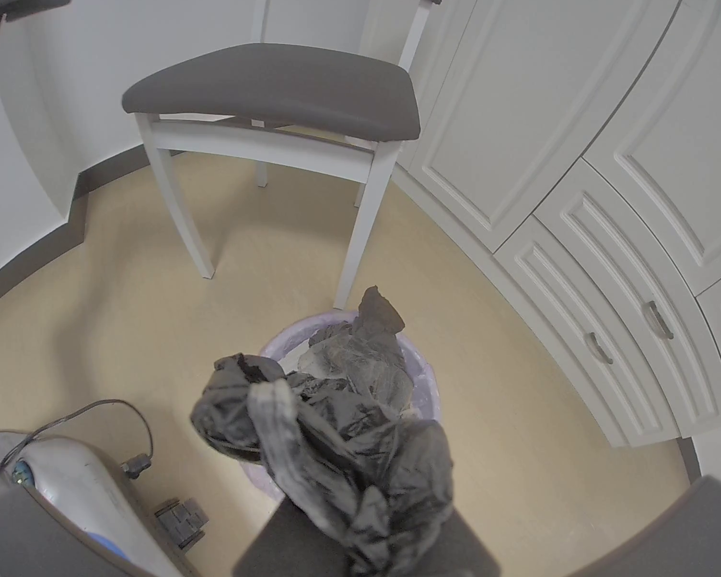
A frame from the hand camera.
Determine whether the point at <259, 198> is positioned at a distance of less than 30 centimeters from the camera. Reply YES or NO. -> NO
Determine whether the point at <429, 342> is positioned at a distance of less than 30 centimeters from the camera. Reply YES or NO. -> NO
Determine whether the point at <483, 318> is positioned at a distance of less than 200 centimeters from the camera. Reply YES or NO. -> YES
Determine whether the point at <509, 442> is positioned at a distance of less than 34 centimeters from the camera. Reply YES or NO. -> NO
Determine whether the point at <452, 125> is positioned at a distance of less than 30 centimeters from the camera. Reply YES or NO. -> NO
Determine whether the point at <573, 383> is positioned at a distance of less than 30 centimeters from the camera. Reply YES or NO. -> NO
